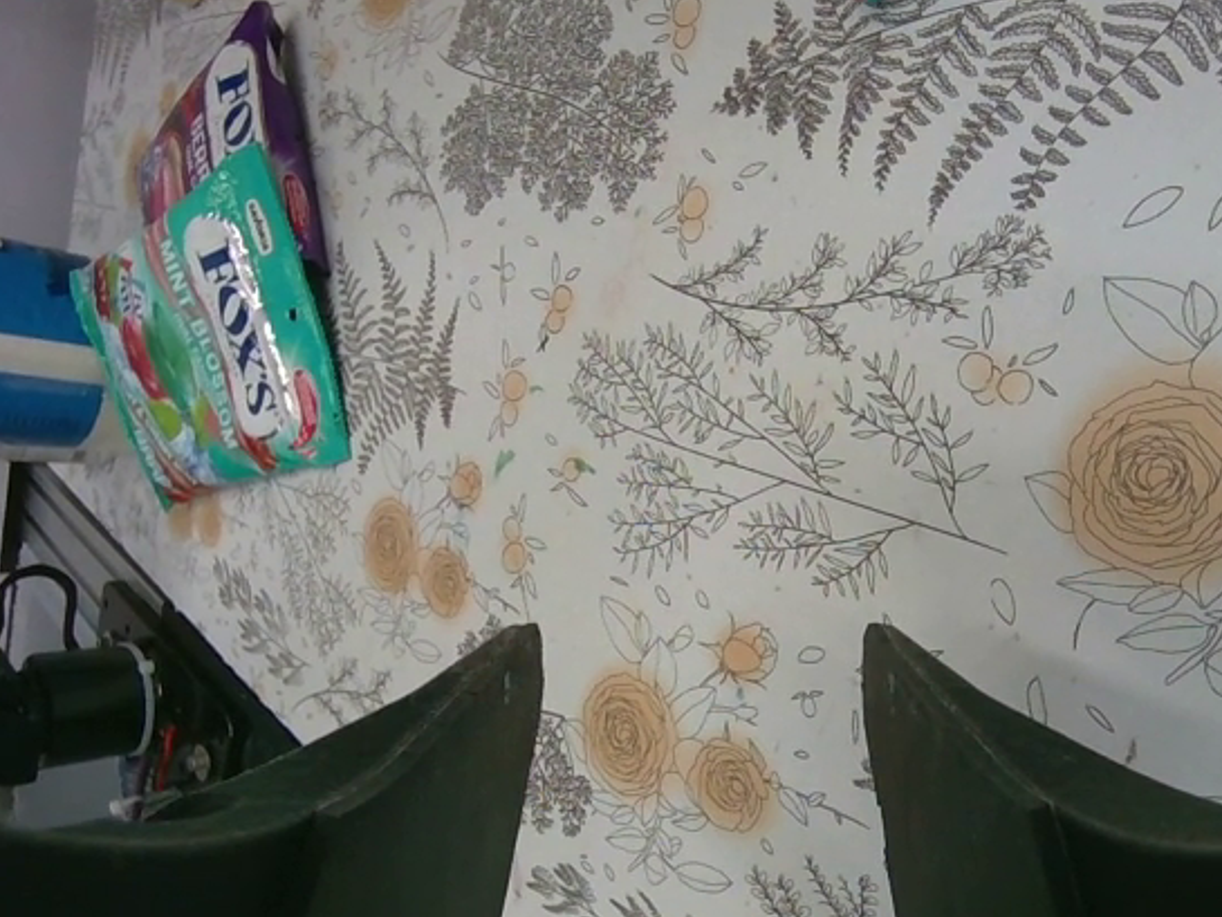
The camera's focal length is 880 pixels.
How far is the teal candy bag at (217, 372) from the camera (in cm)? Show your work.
Real size ≈ 12.3 cm
Opposite edges: (167, 214), (251, 478)
Size in pixels = √((251 − 167)² + (478 − 214)²) = 277 px
Depth = focal length × real size / size in pixels = 880 × 12.3 / 277 = 39.1 cm
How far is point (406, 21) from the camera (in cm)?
35.7
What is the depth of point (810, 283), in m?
0.238
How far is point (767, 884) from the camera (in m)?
0.246
